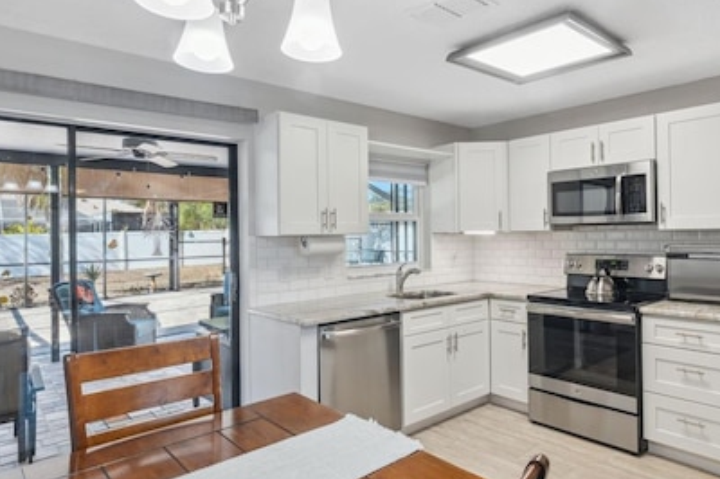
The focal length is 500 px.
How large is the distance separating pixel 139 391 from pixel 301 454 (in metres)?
0.63

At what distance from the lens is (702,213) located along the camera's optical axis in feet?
9.49

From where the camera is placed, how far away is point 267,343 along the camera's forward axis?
3.21 meters

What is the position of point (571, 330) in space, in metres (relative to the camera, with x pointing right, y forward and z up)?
(1.41, 3.20, -0.60)

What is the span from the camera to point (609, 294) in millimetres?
3394

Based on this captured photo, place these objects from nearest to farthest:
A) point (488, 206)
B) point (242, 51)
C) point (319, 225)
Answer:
point (242, 51) < point (319, 225) < point (488, 206)

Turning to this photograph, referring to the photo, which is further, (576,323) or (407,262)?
(407,262)

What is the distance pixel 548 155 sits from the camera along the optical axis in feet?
12.3

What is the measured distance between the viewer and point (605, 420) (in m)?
3.03

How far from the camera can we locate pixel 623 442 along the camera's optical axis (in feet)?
9.61

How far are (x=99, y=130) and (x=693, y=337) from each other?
3.51 meters

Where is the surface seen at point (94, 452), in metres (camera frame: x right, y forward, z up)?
(-0.71, 1.45, -0.58)

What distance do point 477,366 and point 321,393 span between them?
1.38 metres

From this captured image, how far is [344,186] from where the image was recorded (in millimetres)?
3450

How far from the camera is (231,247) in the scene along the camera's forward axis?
3.38 metres

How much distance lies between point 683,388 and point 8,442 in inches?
142

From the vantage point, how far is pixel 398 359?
3.30 meters

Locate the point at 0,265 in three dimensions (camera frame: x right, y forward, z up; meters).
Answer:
(-1.74, 2.64, -0.12)

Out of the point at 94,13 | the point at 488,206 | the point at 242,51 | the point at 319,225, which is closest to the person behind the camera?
the point at 94,13

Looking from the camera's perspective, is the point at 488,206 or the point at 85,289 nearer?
the point at 85,289

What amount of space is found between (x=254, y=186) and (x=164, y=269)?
2.44 ft

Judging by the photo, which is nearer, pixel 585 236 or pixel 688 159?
pixel 688 159

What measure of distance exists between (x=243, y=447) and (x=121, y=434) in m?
0.45
